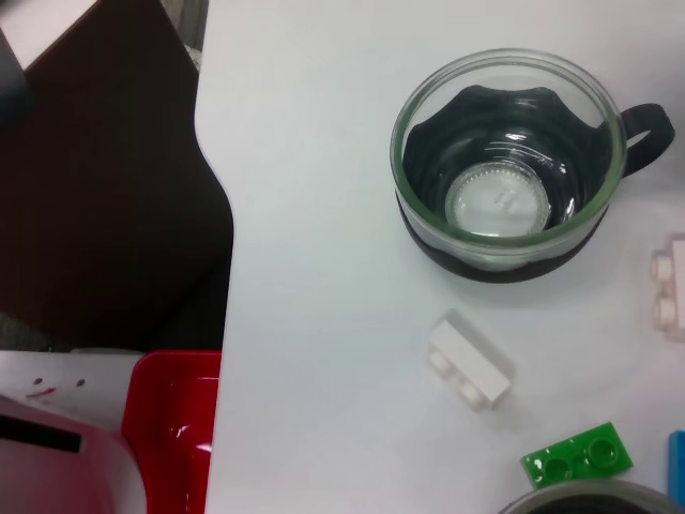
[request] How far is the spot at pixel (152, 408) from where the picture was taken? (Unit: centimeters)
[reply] 78
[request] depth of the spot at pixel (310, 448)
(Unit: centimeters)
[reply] 23
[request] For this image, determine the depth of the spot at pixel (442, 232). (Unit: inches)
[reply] 8
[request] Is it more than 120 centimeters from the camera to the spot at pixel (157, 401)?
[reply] no
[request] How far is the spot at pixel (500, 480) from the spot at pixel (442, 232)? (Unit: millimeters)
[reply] 86
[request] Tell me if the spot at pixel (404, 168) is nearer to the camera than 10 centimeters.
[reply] no
